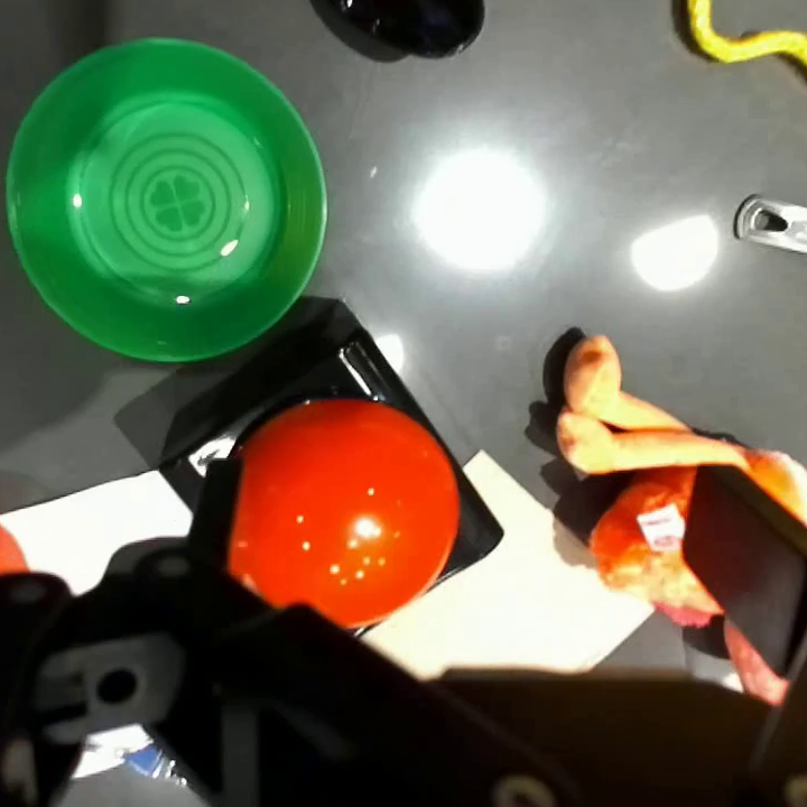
How far is the green bowl near (168, 202) from me, looking through this camera? (Unit: mm) Tell me briefly.
The green bowl near (168, 202) has a depth from the camera of 352 mm.
how wide the green bowl near (168, 202) is? (Unit: mm) Tell me briefly.
Width-wise, the green bowl near (168, 202) comes in at 120 mm.
